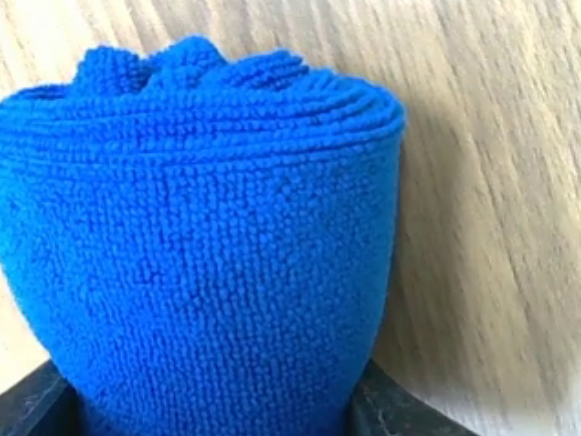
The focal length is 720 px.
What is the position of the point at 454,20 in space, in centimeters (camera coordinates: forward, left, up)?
(12.4, -2.7, 3.3)

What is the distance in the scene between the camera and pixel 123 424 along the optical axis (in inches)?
3.92

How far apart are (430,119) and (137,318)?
2.53 inches

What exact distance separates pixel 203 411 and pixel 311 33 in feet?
0.231

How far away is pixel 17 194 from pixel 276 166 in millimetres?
36

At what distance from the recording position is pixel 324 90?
0.356ft

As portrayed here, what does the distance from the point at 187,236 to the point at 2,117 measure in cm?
3.4

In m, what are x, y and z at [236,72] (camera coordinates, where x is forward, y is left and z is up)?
(0.113, 0.009, 0.023)

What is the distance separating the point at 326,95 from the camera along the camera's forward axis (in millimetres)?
104

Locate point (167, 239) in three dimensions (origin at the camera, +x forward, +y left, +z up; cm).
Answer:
(9.3, 1.6, -0.3)

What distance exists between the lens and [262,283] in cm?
9.7

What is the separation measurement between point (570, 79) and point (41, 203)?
86 mm

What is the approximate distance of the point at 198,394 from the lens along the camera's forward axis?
9.8 cm

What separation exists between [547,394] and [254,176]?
0.081 meters

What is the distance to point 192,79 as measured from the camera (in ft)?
0.366

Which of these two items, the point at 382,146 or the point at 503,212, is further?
the point at 503,212

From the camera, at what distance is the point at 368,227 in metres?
0.107

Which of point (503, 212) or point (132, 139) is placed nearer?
point (132, 139)

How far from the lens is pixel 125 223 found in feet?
0.306

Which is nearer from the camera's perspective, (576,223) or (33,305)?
(33,305)

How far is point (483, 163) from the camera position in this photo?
0.424 feet
